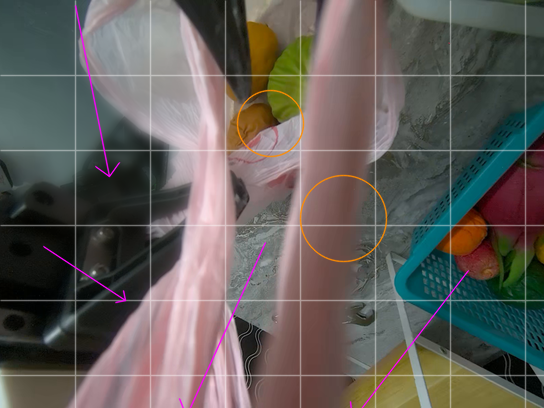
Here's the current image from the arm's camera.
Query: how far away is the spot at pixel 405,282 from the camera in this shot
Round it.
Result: 11 in
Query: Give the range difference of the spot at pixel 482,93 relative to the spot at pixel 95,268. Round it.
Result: 7 in
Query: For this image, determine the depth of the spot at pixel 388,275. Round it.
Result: 16 in
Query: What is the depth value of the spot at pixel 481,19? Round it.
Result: 7 in
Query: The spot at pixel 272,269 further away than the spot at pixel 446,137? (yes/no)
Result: Yes
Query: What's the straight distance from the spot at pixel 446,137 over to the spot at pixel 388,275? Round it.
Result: 9 in
